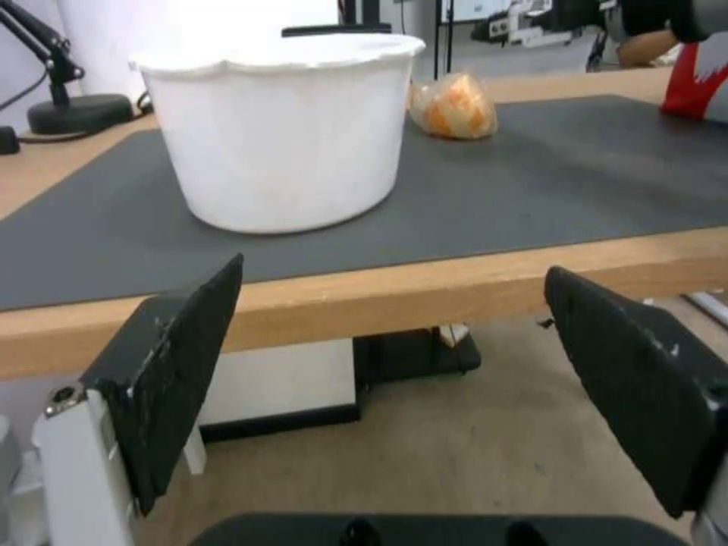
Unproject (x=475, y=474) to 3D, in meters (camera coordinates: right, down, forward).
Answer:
(0.311, 0.422, 1.027)

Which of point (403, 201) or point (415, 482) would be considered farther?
point (415, 482)

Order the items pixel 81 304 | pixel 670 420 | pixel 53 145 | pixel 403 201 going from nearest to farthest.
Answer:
1. pixel 670 420
2. pixel 81 304
3. pixel 403 201
4. pixel 53 145

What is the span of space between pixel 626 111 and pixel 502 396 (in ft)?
2.711

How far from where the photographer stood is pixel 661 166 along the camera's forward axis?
374 millimetres

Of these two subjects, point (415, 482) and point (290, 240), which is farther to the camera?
point (415, 482)

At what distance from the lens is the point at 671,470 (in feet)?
0.246

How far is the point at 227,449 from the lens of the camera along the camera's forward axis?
111.0 cm

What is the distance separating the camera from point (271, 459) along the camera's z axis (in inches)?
42.61

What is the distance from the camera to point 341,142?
27.0 cm

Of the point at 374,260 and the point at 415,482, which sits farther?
the point at 415,482

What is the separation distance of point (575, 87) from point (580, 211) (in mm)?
509

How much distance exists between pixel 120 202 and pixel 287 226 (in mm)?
190

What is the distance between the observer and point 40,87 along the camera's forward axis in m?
0.727

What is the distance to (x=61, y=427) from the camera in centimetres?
7.0

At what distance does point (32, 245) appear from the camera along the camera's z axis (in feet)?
0.966

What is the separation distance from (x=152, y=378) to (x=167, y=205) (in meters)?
0.304

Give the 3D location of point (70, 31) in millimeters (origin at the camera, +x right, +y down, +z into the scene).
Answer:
(-586, -361, 726)

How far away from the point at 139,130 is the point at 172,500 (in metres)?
0.790

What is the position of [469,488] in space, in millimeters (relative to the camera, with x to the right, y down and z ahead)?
(287, 441, 1000)

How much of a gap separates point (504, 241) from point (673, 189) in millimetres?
186

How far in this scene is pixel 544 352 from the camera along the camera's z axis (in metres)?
1.355

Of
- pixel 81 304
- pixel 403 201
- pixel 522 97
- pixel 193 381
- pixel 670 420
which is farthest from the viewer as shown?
pixel 522 97
